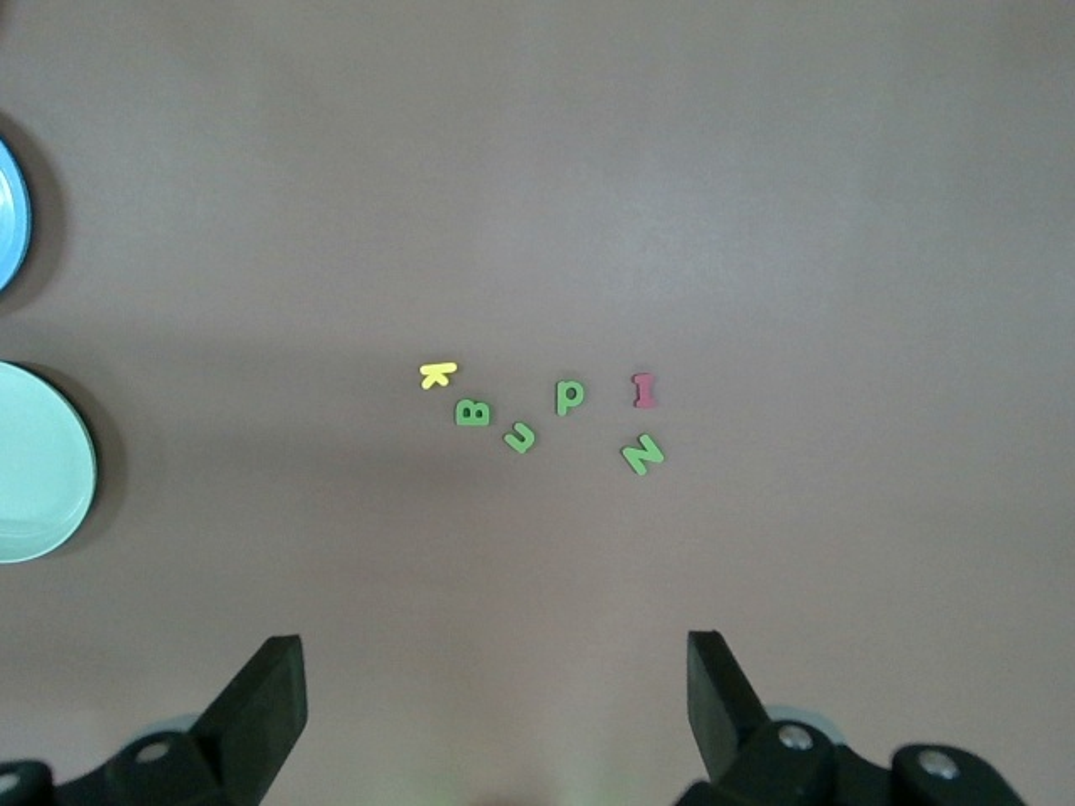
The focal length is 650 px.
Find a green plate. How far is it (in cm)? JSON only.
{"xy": [46, 445], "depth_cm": 62.0}
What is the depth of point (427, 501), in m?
0.63
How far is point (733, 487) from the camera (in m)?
0.62
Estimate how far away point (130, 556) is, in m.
0.64
